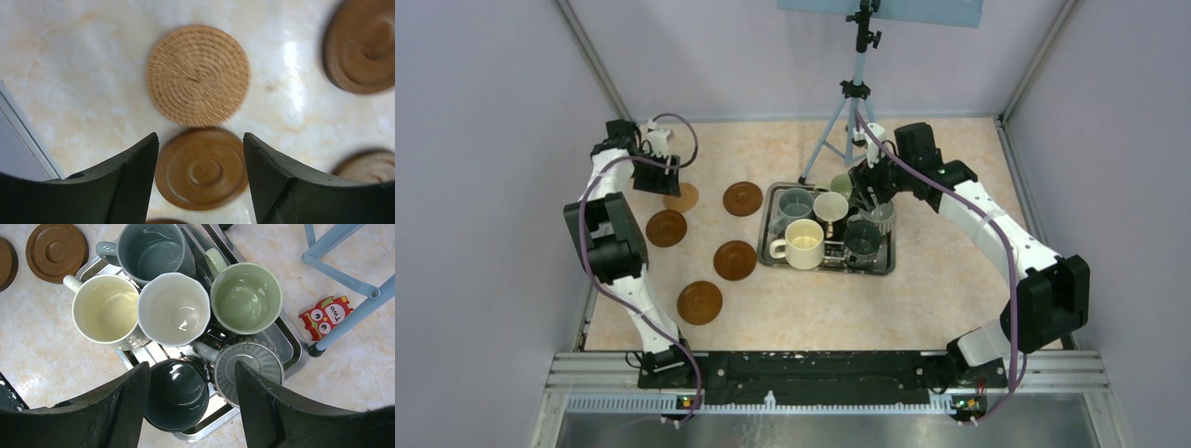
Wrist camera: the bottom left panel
Project the fingertip-to-red owl tag at pixel 326,314 vector onto the approach axis: how long is it? Measure in cm. Leave out the unit.
14.0

What direction, left or right, puts the gripper in line with the red owl tag at pixel 326,314?
right

